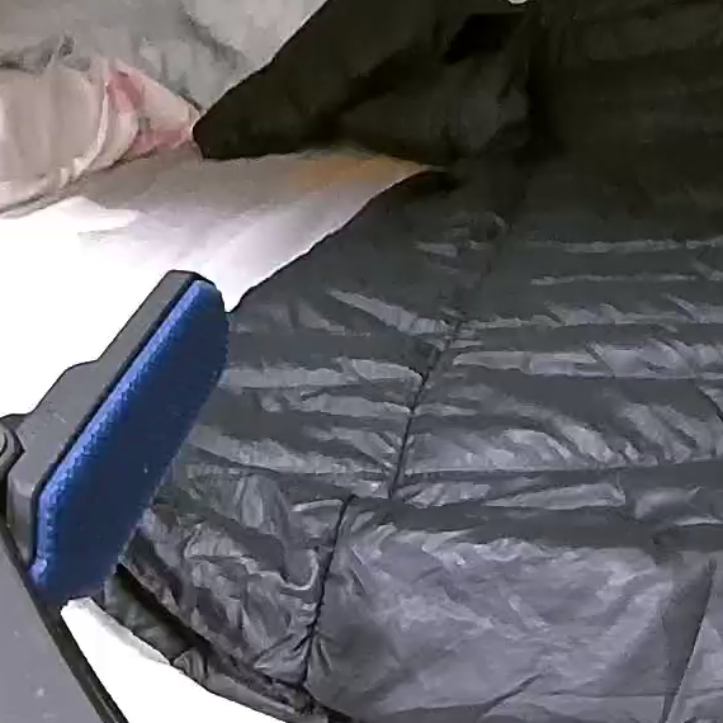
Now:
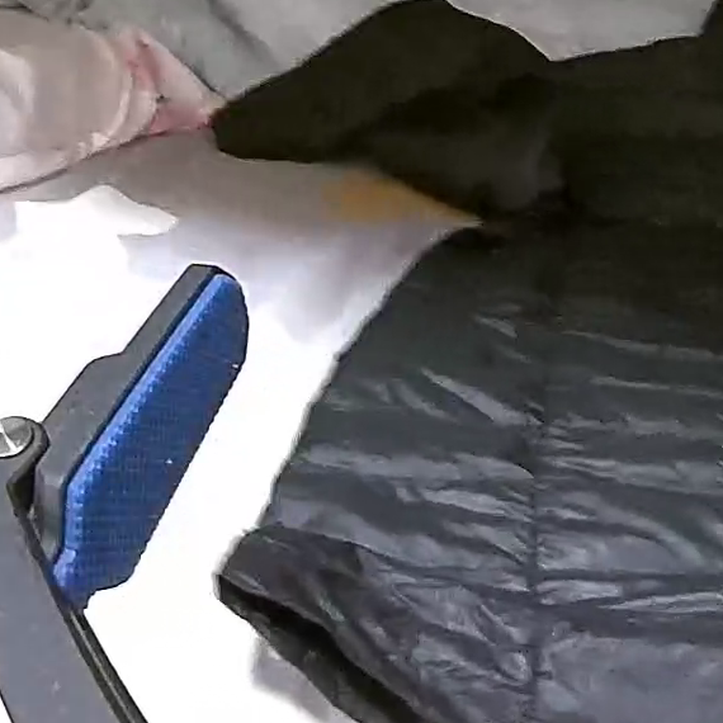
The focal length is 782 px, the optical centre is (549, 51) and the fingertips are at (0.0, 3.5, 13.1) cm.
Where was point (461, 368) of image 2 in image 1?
[377, 286]
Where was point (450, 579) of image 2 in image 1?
[283, 480]
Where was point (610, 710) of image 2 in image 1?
[413, 628]
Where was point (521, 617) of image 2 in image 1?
[346, 515]
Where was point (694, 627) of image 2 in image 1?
[561, 524]
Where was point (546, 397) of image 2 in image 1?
[467, 303]
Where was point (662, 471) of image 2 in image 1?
[579, 357]
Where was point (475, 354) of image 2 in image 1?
[398, 273]
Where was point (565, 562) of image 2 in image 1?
[433, 463]
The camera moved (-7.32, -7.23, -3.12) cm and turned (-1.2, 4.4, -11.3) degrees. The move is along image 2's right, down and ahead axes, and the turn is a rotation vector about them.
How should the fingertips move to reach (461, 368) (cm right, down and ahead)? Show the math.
Same point in image 1: (377, 286)
Lens distortion: large, but it has little effect on this depth
Corrected for the turn = (377, 286) rotated by (1.2, -4.4, 11.3) degrees = (272, 229)
Shift in x = 272 - 461 = -189 px
Pixels from centre = 272 - 549 = -277 px
Depth = (focal length * move right - pixels from centre * move ahead) / shift = (782 * (-7.32) - (-277) * (-3.12)) / (-189) = (-5724.24 - 864.24) / (-189) = -6588.48 / (-189) = 34.9 cm
Right of the camera ≈ -4.2 cm
Down from the camera ≈ 15.0 cm
Offset = (right, down, depth) - fingertips = (-4.2, 15.0, 34.9) - (0.0, 3.5, 13.1) = (-4.2, 11.5, 21.8) cm
Between the fingers? no
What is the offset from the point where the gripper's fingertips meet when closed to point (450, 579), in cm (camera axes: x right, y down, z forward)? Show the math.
Same point in image 1: (283, 480)
Lens distortion: too large to triangulate
Estimated depth ≈ 19.4 cm
Right of the camera ≈ -2.9 cm
Down from the camera ≈ 15.8 cm
Offset = (right, down, depth) - fingertips = (-2.9, 15.8, 19.4) - (0.0, 3.5, 13.1) = (-2.9, 12.3, 6.3) cm
Between the fingers? no
